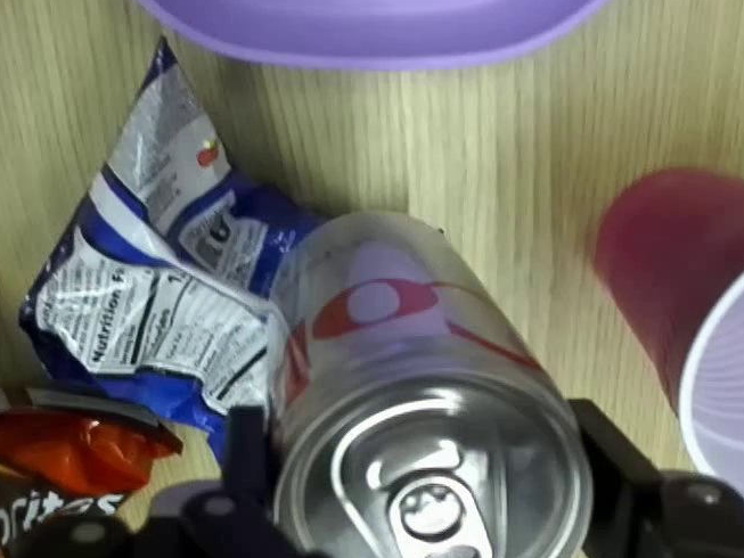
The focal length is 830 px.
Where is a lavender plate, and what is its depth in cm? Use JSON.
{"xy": [283, 13], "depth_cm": 28.5}
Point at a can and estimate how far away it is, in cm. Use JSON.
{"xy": [435, 465], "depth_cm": 14.6}
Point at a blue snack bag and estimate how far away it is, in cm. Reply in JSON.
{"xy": [146, 317], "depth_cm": 28.2}
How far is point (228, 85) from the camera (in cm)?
30.2
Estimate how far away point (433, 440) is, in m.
0.14
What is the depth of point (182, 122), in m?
0.27
